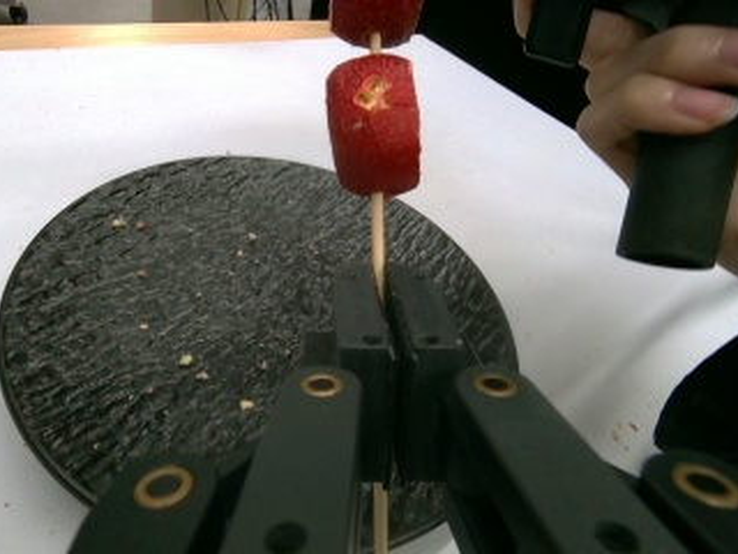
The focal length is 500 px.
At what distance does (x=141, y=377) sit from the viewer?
0.574 feet

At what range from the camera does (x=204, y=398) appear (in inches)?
7.04

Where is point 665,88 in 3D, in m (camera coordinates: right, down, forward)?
(0.079, -0.050, 0.140)

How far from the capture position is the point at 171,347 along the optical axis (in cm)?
19.0

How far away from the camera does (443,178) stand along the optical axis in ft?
1.20

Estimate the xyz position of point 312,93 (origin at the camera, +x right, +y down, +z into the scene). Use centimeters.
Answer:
(-4.7, -15.0, 40.7)

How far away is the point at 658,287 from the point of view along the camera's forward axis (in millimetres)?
337

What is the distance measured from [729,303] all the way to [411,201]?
21.8 cm

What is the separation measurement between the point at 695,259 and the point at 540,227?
0.718 feet

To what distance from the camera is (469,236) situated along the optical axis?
1.056ft

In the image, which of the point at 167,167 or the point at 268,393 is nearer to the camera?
the point at 268,393

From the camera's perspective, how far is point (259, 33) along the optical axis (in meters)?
0.48

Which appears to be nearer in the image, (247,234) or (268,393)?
(268,393)

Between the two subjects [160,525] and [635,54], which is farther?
[635,54]

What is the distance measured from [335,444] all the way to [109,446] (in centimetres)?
12.2

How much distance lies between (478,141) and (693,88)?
29.3 centimetres

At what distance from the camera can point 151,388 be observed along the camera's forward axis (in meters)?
0.17
